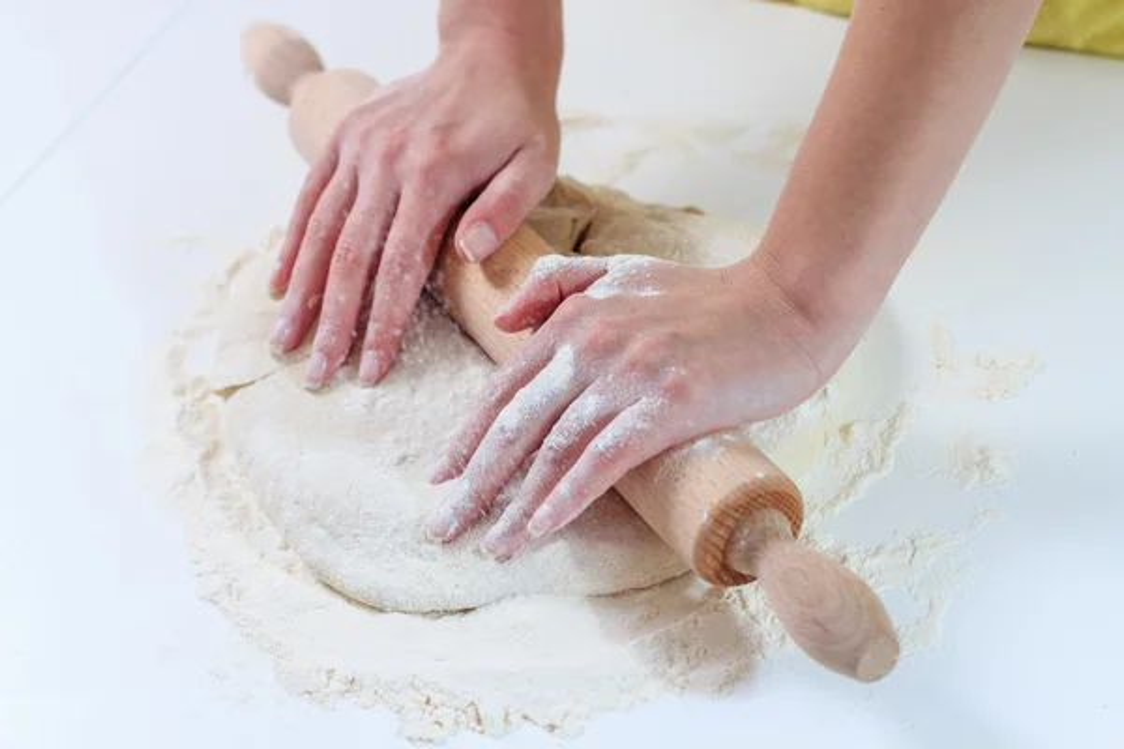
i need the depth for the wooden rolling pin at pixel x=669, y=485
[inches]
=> The depth is 28.3 in.
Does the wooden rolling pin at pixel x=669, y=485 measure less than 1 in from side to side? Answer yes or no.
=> no
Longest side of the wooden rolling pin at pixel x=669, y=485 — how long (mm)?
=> close to 360 mm
